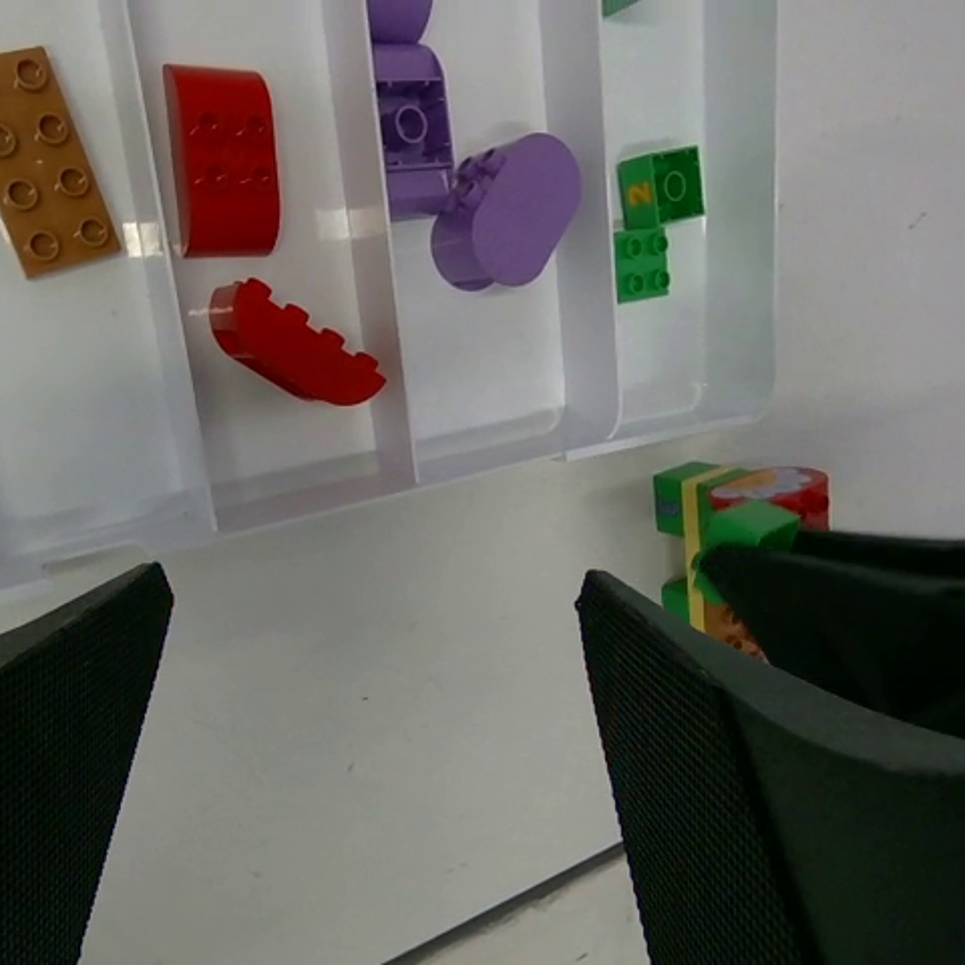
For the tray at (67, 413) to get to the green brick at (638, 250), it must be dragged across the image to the right.
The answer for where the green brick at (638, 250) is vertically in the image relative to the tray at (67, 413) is up.
